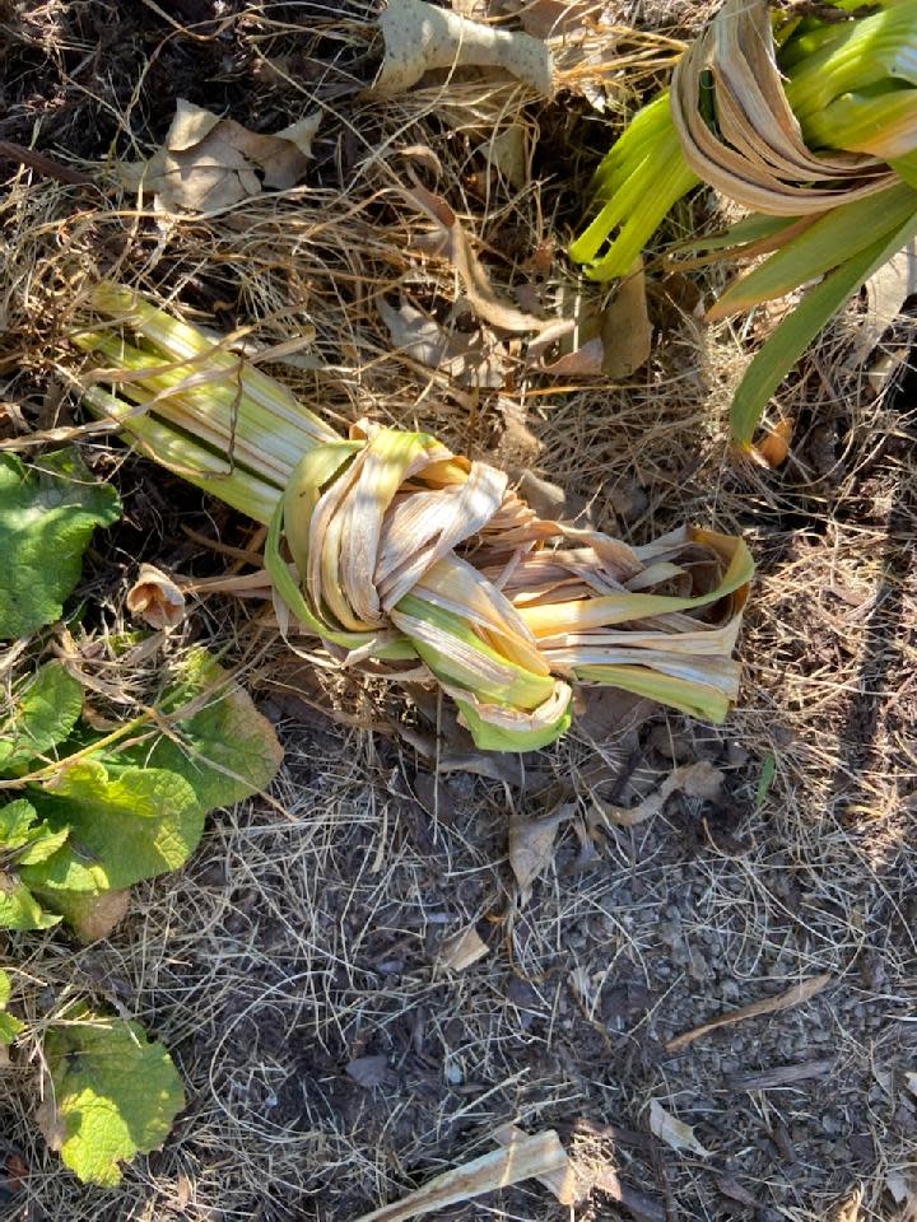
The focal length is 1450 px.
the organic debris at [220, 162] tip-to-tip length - 5.6 centimetres
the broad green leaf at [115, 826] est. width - 3.8 centimetres
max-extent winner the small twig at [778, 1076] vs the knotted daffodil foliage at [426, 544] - The knotted daffodil foliage
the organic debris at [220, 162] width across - 2.8 centimetres
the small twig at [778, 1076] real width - 0.6 centimetres
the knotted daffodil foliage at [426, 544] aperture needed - 6.6 centimetres
